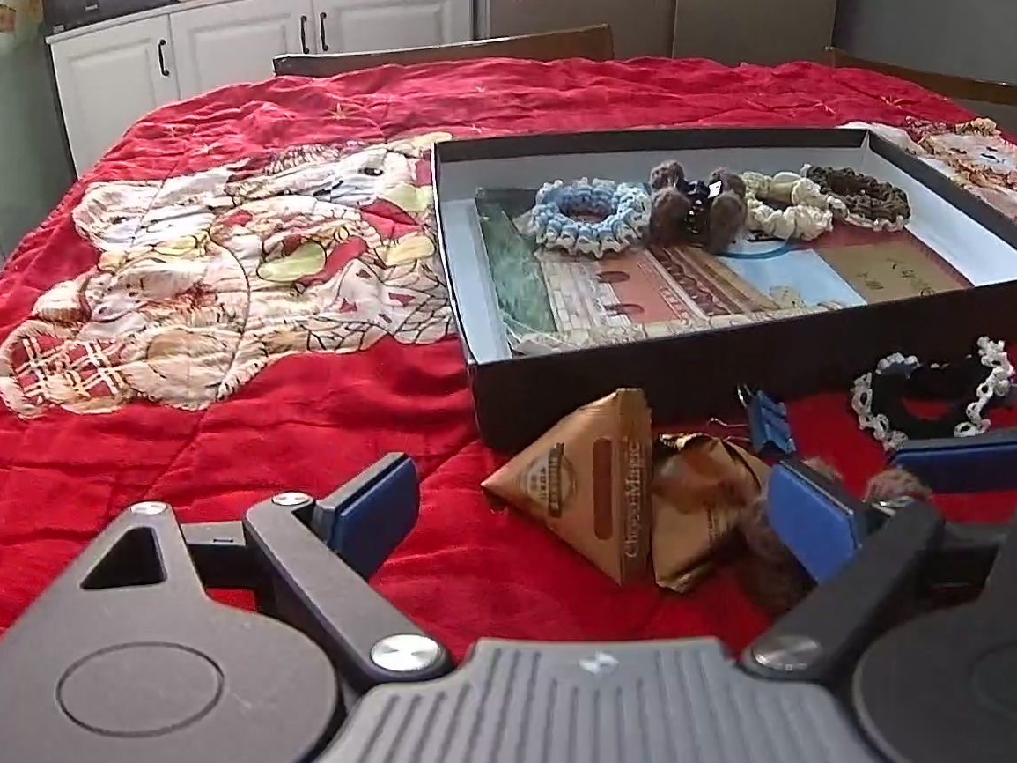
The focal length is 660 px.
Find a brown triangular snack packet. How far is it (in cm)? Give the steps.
Location: (586, 471)
Endpoints: (559, 535), (646, 404)
Size in pixels = √((646 - 559)² + (535 - 404)²) = 157 px
Real size ≈ 4.9 cm
Distance = focal length · real size / size in pixels = 660 · 4.9 / 157 = 20.6 cm
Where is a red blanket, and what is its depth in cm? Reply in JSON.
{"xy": [62, 412], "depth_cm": 21.8}
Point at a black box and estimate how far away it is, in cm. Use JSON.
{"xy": [689, 376], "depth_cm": 23.4}
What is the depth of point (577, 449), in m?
0.194
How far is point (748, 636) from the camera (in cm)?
17.0
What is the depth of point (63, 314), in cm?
27.1
